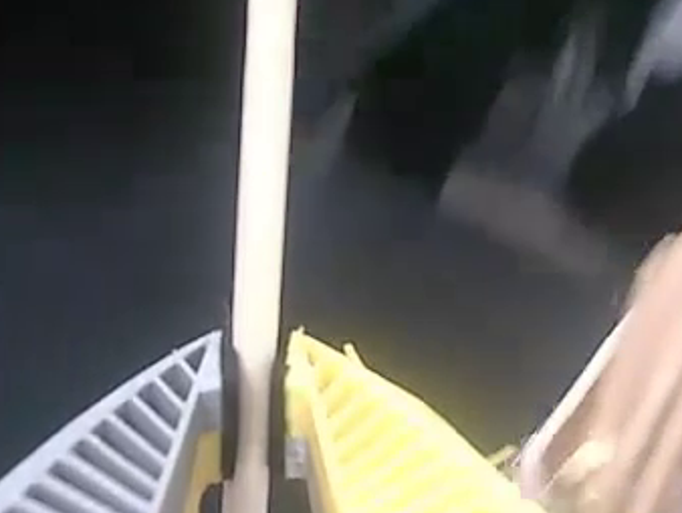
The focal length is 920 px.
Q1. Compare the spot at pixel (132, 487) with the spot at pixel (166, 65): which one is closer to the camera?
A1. The spot at pixel (132, 487).

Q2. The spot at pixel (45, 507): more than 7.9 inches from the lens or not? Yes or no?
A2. No.

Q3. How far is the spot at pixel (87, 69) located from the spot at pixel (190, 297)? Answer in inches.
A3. 5 inches.

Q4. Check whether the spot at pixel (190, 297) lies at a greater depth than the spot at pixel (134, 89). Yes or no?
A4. No.

